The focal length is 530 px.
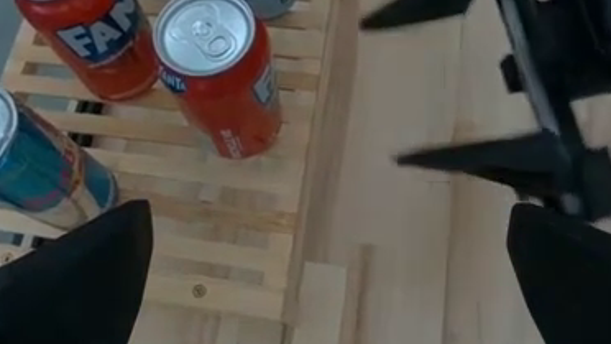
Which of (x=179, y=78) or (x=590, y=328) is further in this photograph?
(x=179, y=78)

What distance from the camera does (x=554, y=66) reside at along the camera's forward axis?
10.68 inches

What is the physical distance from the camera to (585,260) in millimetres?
87

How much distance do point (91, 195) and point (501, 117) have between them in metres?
0.416

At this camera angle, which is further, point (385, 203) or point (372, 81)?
point (372, 81)

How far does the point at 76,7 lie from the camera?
0.970 feet

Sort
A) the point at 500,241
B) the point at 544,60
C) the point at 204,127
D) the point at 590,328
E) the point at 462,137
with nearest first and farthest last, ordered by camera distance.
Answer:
the point at 590,328
the point at 544,60
the point at 204,127
the point at 500,241
the point at 462,137

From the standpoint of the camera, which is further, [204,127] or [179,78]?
[204,127]

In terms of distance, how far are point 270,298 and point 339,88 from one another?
295 millimetres

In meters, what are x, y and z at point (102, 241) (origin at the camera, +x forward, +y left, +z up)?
(0.083, 0.032, -0.011)

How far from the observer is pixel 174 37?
0.899 ft

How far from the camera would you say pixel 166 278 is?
1.172ft

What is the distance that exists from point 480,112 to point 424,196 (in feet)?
0.367

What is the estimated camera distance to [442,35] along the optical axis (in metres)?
0.595

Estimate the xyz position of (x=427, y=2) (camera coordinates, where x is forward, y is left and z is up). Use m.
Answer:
(0.290, -0.068, 0.094)

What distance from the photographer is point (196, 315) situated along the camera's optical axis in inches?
20.18

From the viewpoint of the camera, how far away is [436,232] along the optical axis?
526 mm

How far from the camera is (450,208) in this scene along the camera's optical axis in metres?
0.533

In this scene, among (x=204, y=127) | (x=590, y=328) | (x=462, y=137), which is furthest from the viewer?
(x=462, y=137)

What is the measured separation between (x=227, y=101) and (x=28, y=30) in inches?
9.44

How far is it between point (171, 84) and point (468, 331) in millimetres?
364

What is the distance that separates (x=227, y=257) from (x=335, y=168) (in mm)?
218

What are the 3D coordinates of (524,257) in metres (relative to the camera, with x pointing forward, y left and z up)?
(0.105, -0.042, -0.016)
